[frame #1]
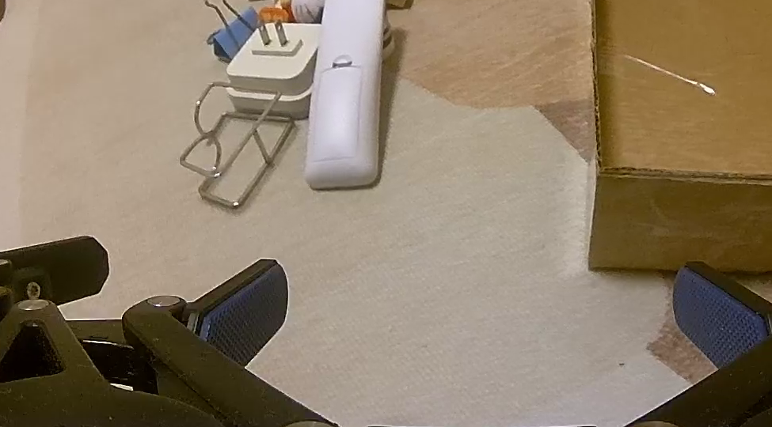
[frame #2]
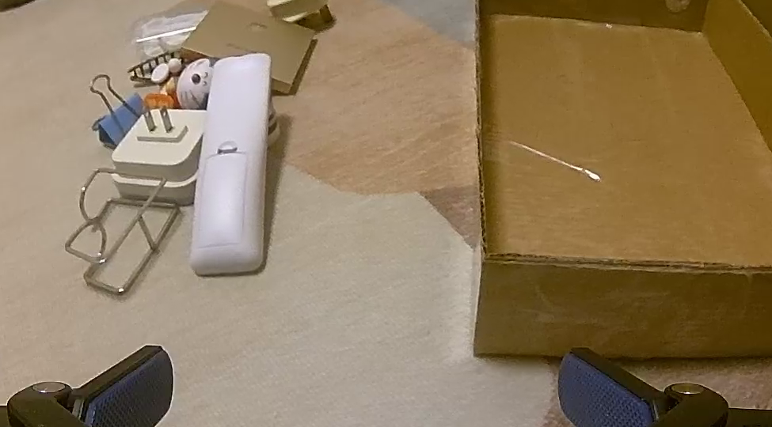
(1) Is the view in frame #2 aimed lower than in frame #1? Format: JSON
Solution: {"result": "no"}
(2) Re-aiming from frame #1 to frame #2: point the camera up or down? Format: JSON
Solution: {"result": "up"}
